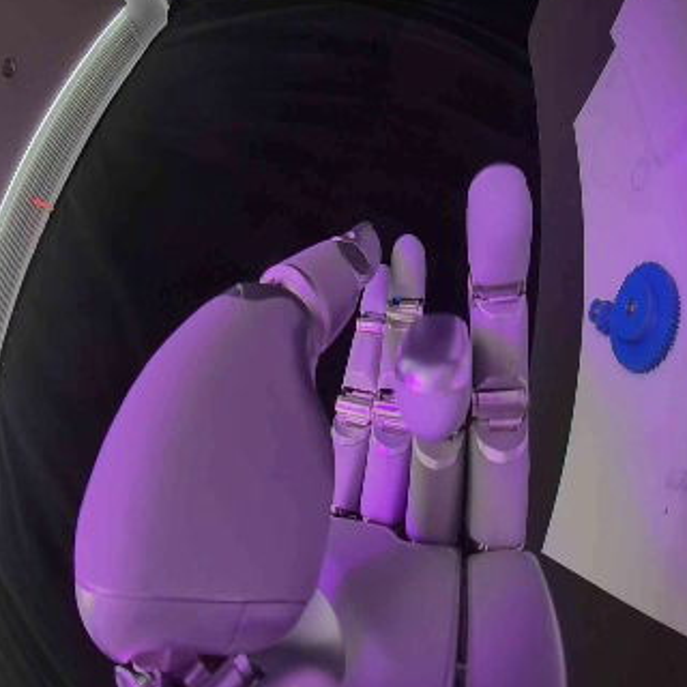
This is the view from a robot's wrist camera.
Seen from the camera, the spot at [155, 297] lies at a depth of 63.3cm.
Looking at the spot at [132, 48] and the spot at [121, 237], what sits nearer the lens is the spot at [121, 237].
The spot at [434, 80] is at a depth of 65.1cm.
The z-distance from the camera to the spot at [78, 413] is 60.9cm.
